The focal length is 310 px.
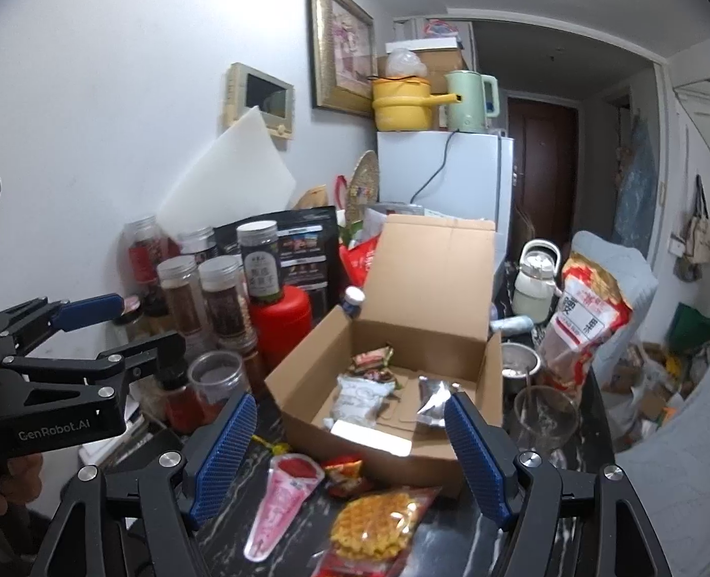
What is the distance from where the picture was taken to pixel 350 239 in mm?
827

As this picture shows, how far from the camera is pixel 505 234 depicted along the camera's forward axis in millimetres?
1061

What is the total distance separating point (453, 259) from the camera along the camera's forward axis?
557mm

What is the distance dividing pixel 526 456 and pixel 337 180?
1.062 metres

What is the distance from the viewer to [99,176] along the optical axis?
33.5 centimetres

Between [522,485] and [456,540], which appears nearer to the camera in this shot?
[522,485]

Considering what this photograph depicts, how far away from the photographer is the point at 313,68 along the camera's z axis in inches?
31.01

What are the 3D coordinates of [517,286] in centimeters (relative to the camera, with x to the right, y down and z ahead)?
(38.3, -1.0, 66.8)

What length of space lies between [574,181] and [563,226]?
0.602m

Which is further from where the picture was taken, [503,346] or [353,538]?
[503,346]

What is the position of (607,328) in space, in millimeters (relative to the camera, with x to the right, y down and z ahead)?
(353, 48, 329)

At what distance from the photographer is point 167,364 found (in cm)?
14.2

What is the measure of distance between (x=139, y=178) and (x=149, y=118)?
109 millimetres

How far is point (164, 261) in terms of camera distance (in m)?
0.436

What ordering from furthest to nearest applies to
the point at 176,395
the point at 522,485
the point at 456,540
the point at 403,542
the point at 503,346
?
the point at 503,346 > the point at 176,395 > the point at 456,540 > the point at 403,542 > the point at 522,485

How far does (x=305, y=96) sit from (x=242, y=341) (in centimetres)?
72.8

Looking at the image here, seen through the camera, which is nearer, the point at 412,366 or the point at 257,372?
the point at 257,372

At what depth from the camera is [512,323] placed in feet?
2.020

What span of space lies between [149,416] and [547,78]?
370.6 cm

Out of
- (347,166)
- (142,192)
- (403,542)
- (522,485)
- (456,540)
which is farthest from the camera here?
(347,166)

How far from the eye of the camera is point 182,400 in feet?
1.253

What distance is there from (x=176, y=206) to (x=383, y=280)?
1.305 ft

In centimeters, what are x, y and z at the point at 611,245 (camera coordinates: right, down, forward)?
(74.6, -14.2, 68.2)
